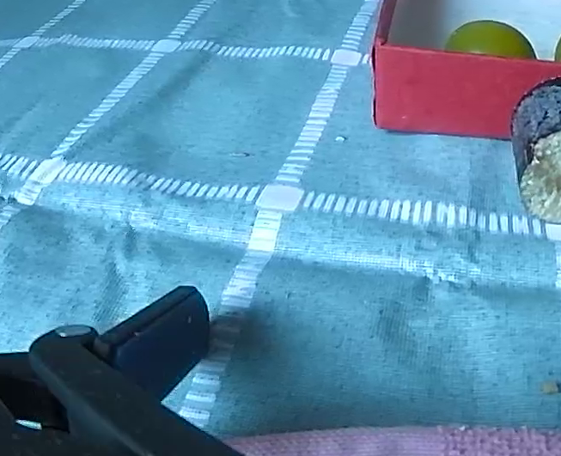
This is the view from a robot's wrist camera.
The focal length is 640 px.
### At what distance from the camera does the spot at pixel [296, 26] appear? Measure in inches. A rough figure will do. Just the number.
12

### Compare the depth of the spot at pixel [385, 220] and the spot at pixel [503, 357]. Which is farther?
spot at pixel [385, 220]

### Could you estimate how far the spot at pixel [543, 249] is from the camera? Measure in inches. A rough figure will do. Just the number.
7

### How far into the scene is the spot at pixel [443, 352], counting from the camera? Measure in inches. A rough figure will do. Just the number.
6

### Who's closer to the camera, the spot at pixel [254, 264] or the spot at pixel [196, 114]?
spot at pixel [254, 264]

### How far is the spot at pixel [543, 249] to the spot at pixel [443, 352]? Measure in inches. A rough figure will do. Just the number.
2

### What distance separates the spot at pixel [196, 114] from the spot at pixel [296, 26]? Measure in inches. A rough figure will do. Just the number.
4

